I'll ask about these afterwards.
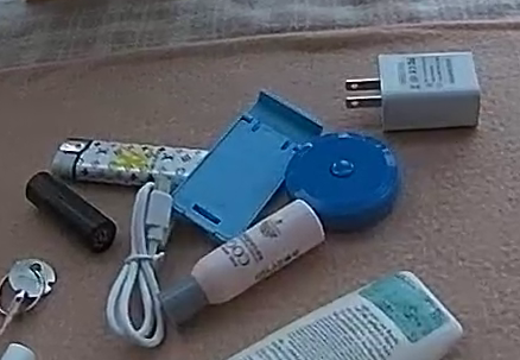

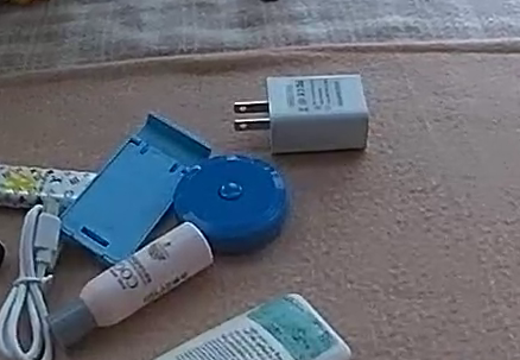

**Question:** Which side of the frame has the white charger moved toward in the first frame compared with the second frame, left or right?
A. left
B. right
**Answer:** B.

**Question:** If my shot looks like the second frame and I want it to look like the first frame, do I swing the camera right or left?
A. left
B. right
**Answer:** A.

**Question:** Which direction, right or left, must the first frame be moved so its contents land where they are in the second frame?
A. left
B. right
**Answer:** A.

